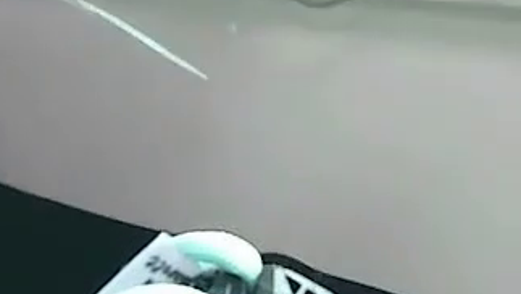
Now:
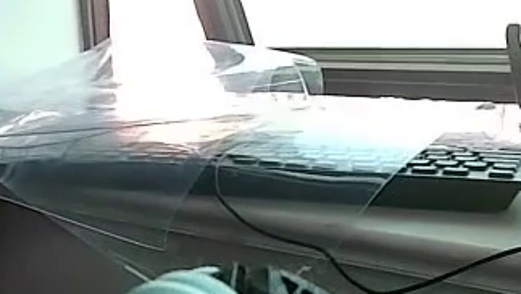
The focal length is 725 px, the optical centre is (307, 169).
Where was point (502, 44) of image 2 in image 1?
out of view
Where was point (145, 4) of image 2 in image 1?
out of view
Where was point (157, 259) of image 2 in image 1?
out of view
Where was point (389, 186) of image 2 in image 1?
out of view
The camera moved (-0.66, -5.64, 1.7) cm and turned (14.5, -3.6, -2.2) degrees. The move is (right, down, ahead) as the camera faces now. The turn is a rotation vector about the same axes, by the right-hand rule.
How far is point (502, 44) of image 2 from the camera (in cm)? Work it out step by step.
Same point in image 1: out of view, so can't triangulate
Depth: about 85.2 cm
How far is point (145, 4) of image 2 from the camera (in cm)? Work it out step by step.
Same point in image 1: out of view, so can't triangulate
Depth: about 88.5 cm
